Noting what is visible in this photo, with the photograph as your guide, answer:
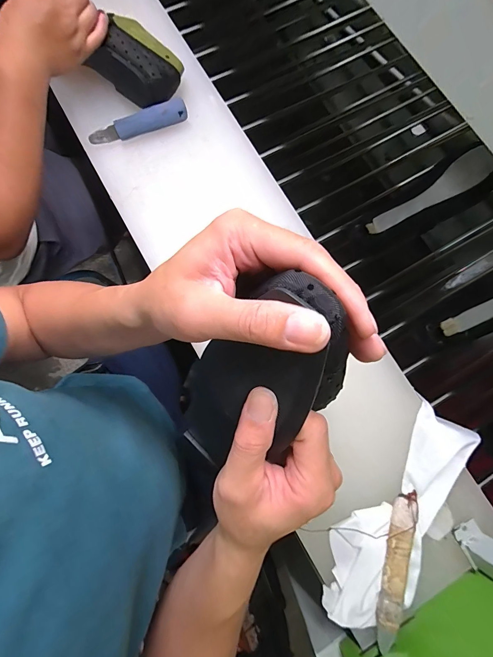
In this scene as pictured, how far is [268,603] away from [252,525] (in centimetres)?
55.5

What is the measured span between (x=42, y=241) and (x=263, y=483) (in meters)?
0.606

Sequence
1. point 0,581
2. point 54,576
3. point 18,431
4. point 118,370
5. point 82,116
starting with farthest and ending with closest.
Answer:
point 118,370 > point 82,116 > point 18,431 > point 54,576 > point 0,581

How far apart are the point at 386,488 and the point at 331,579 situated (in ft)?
0.421

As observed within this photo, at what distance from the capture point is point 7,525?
0.190 metres

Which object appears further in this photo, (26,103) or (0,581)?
(26,103)

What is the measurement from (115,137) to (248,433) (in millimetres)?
512

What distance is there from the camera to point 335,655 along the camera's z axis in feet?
1.366

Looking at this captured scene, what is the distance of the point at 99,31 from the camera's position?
425 millimetres

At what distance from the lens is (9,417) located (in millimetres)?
237

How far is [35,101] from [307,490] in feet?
1.784

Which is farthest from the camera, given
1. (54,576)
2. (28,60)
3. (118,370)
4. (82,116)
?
(118,370)

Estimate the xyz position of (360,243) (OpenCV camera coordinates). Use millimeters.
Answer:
(184, -139, 520)

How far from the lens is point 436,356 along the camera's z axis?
52.2 cm

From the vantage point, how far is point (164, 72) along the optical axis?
471mm

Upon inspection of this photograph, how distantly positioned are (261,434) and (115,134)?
0.516 meters

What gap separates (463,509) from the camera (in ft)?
1.408

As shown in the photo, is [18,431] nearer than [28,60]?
Yes

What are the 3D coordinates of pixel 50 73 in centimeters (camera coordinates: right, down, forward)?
(-27.2, -35.5, 41.5)

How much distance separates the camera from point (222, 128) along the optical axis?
53.1 centimetres

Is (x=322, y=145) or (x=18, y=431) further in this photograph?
(x=322, y=145)

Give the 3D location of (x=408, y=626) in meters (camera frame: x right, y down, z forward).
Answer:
(0.200, 0.370, 0.416)

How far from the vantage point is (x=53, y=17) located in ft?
1.241
